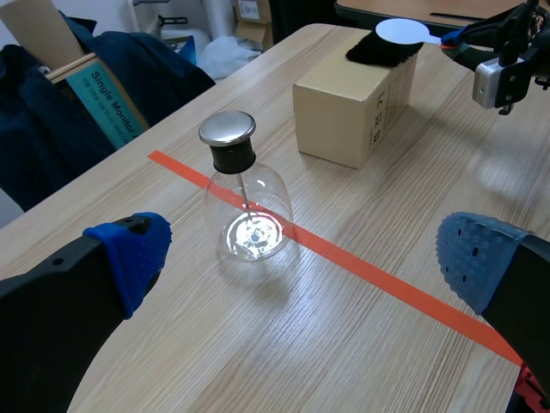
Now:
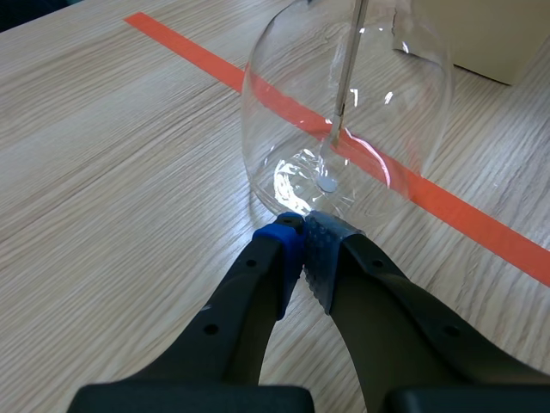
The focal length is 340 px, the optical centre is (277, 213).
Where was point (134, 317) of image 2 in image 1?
[167, 309]
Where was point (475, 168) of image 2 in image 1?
[330, 219]
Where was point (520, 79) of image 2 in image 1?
[364, 164]
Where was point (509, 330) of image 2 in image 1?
[331, 294]
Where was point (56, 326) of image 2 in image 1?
[134, 317]
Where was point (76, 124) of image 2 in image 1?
hidden
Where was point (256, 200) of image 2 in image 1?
[220, 251]
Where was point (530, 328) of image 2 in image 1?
[341, 292]
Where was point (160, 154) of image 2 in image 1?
[173, 233]
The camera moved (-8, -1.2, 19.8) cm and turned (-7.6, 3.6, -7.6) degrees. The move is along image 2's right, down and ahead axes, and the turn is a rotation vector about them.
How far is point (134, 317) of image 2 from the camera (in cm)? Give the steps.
Same point in image 1: (167, 309)
Lens distortion: small
Corrected for the turn = (167, 309) rotated by (7.6, -3.6, 7.6) degrees = (137, 247)
Shift in y = 247 − 317 = -70 px
Pixels from centre = 247 − 213 = 34 px
Depth = (focal length × move down − pixels from centre × move ahead) / shift = (340 × (-1.2) − 34 × 19.8) / (-70) = (-408 − 673.2) / (-70) = -1081.2 / (-70) = 15.4 cm
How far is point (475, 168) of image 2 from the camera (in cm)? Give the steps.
Same point in image 1: (330, 219)
Lens distortion: small
Corrected for the turn = (330, 219) rotated by (7.6, -3.6, 7.6) degrees = (310, 180)
Shift in x = 310 − 475 = -165 px
Pixels from centre = 310 − 277 = 33 px
Depth = (focal length × move right − pixels from centre × move ahead) / shift = (340 × (-8) − 33 × 19.8) / (-165) = (-2720 − 653.4) / (-165) = -3373.4 / (-165) = 20.4 cm
